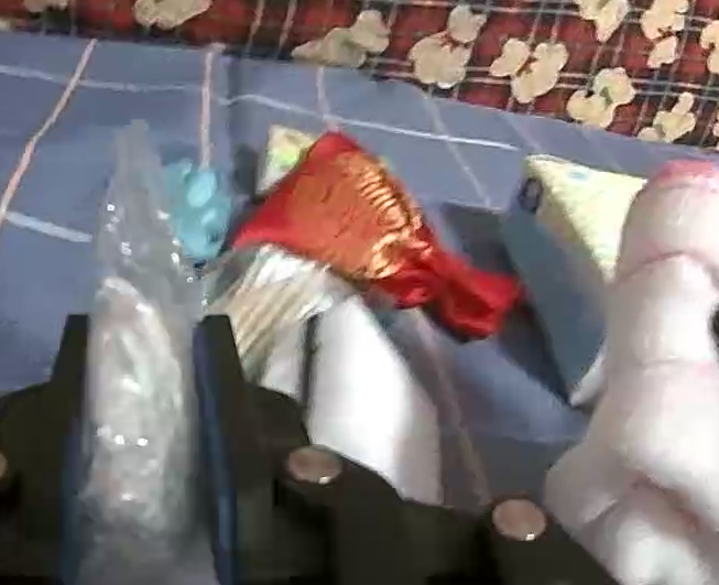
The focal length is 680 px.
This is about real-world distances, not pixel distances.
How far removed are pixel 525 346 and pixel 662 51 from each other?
46.0 centimetres

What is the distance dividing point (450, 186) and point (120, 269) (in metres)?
0.332

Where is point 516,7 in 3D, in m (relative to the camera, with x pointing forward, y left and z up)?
(0.530, -0.146, 0.230)

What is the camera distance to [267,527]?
7.8cm

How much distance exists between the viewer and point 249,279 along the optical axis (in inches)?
8.67

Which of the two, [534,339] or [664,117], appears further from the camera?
[664,117]

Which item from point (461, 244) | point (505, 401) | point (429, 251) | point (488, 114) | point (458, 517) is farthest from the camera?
point (488, 114)

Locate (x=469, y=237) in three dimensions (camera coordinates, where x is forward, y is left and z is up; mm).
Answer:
(367, -61, 28)

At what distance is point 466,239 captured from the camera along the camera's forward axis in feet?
1.192

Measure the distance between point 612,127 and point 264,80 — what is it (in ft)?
1.227

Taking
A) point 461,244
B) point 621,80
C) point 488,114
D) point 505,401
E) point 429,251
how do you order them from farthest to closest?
1. point 621,80
2. point 488,114
3. point 461,244
4. point 429,251
5. point 505,401

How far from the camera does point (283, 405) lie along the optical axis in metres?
0.101

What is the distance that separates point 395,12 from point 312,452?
480 millimetres

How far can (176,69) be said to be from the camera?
17.36 inches

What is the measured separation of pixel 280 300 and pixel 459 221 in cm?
18.8

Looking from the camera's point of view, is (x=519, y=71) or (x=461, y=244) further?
(x=519, y=71)

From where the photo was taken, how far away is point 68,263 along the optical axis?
9.64 inches

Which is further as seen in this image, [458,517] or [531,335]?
[531,335]

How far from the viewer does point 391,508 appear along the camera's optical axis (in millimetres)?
80

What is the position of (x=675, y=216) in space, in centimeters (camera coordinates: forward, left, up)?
(14.9, -7.7, 1.4)

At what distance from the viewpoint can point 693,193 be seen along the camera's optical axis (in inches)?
5.89

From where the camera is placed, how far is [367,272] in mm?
268
